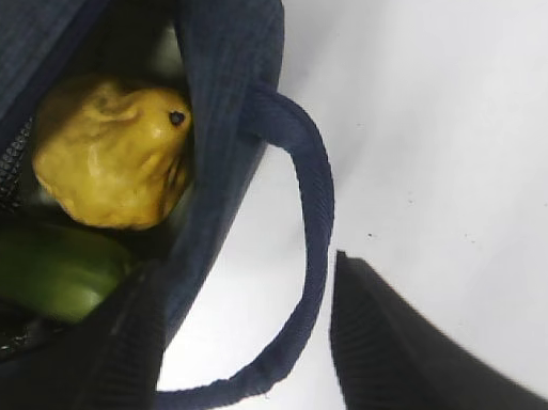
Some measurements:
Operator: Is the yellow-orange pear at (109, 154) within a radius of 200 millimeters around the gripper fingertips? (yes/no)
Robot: Yes
